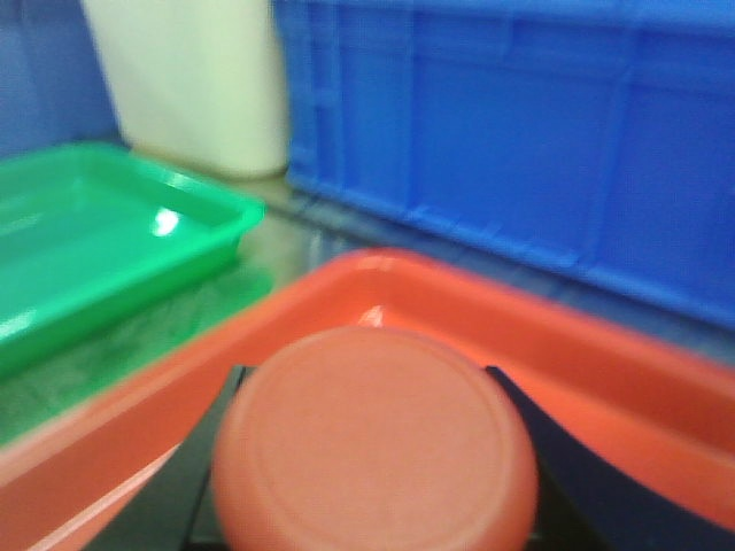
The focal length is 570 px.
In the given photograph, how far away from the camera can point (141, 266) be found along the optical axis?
1.068ft

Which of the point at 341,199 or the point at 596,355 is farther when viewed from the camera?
the point at 341,199

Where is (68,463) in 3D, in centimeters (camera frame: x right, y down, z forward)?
(-11.4, 7.6, 21.5)

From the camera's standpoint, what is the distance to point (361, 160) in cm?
45.1

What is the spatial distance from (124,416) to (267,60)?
34.3cm

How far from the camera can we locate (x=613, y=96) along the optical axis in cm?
31.8

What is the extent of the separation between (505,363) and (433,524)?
24.0 centimetres

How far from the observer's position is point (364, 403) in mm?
81

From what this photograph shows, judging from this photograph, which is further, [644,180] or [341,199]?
[341,199]

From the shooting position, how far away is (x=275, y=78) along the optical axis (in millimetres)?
493

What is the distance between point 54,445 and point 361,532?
191 mm

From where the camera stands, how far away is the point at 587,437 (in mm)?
255

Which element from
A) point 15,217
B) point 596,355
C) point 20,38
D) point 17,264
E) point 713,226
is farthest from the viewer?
point 20,38

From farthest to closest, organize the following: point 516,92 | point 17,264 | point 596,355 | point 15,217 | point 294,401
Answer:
1. point 15,217
2. point 17,264
3. point 516,92
4. point 596,355
5. point 294,401

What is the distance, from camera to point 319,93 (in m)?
0.450

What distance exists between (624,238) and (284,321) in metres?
0.209

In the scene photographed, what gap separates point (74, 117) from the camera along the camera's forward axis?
0.618m

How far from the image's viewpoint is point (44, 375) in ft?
0.951

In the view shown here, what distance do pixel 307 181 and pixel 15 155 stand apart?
1.065 ft

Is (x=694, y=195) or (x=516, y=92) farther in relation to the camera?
(x=516, y=92)

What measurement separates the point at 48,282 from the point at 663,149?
1.233 ft

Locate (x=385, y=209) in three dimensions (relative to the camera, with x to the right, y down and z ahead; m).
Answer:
(0.012, -0.041, 0.452)

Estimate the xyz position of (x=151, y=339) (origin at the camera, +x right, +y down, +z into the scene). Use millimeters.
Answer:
(-122, 44, 318)
